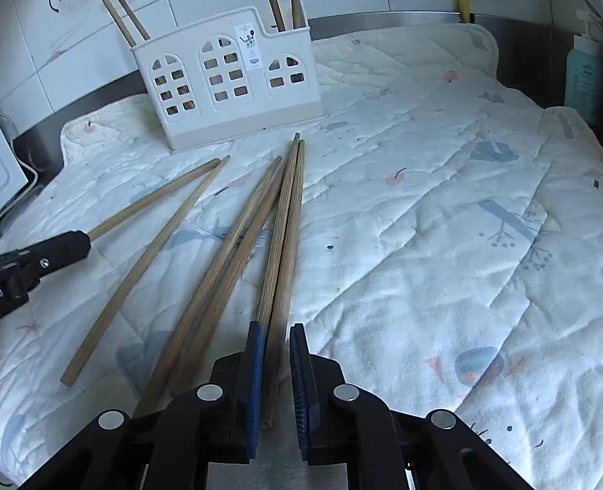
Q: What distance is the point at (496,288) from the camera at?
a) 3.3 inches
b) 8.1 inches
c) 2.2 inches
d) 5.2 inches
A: d)
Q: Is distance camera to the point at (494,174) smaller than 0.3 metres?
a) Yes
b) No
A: a)
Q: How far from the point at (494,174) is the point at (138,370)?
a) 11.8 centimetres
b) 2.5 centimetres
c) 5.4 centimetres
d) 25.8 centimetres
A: d)
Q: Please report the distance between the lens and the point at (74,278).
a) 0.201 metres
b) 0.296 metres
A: a)
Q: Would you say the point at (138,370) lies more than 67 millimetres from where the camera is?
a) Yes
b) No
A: a)
